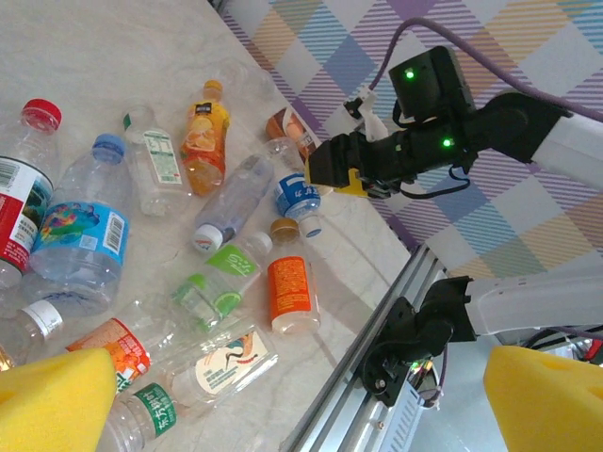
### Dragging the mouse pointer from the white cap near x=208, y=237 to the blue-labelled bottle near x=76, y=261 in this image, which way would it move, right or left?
left

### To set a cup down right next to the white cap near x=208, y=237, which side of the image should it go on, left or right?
left

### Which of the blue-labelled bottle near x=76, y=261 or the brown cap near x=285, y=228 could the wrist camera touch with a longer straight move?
the brown cap

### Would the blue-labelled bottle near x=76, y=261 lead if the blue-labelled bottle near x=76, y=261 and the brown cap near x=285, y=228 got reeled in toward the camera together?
yes

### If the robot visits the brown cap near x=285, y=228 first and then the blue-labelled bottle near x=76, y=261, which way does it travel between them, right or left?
left

